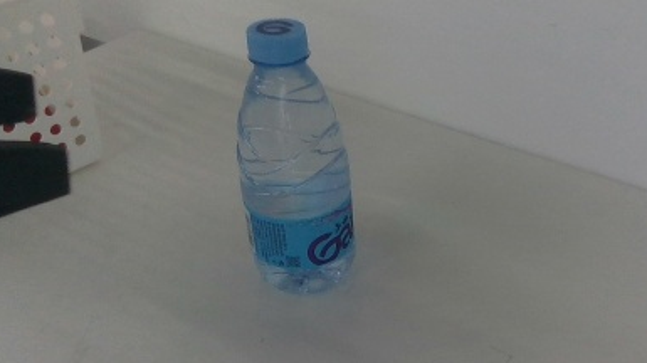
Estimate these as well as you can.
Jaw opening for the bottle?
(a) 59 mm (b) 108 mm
a
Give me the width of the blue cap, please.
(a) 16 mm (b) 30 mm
b
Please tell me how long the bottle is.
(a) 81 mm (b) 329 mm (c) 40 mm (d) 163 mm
d
